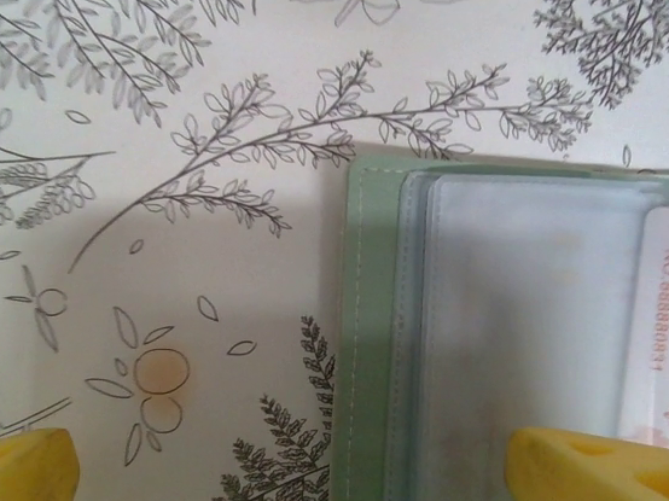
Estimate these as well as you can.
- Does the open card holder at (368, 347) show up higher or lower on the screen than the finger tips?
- higher
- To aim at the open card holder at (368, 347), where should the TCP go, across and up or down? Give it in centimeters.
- 1.4 centimeters to the right, 0.8 centimeters up
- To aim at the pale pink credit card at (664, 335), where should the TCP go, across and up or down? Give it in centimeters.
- 7.9 centimeters to the right, 1.5 centimeters up
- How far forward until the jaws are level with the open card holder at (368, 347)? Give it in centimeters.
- 2.3 centimeters
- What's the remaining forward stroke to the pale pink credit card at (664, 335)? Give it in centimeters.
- 1.8 centimeters
